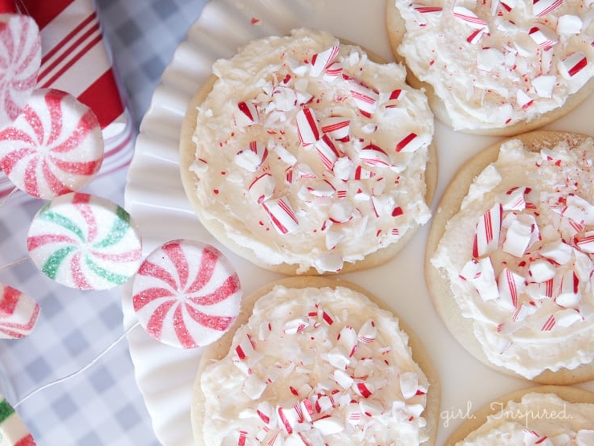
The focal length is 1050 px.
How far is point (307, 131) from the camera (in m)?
0.316
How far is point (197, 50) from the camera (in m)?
0.332
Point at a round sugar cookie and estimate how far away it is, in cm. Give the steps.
Location: (308, 154)
Endpoints: (185, 116), (431, 195)
Size in the image = √((431 − 185)² + (195 − 116)²) = 258 px
Real size ≈ 7.9 cm
Depth = focal length × real size / size in the image = 1050 × 7.9 / 258 = 32.2 cm
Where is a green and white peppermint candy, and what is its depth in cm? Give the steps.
Location: (84, 242)
Endpoints: (30, 226), (140, 259)
Size in the image = √((140 − 30)² + (259 − 226)²) = 115 px
Real size ≈ 2.9 cm
Depth = focal length × real size / size in the image = 1050 × 2.9 / 115 = 26.5 cm
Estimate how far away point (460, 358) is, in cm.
33.3
